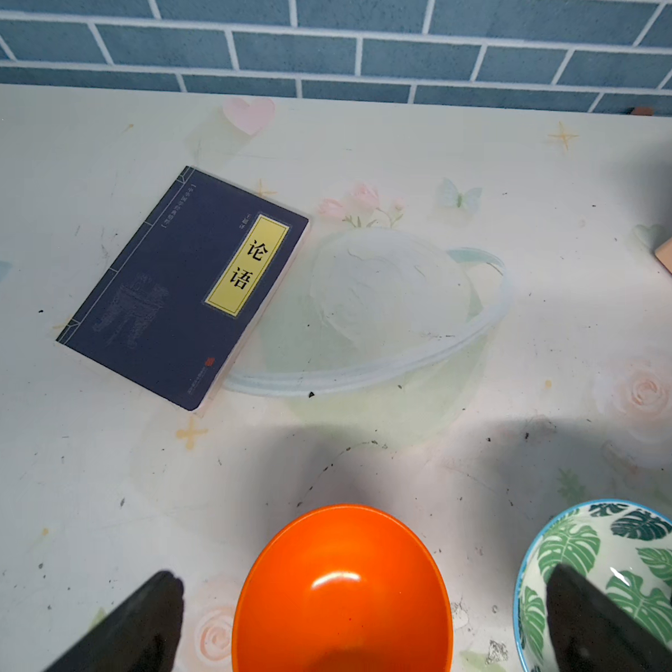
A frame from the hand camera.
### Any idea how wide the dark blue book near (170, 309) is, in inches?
5 inches

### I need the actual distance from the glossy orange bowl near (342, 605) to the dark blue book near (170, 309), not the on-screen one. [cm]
24 centimetres

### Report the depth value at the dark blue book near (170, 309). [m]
0.30 metres

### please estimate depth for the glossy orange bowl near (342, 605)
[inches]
10 inches

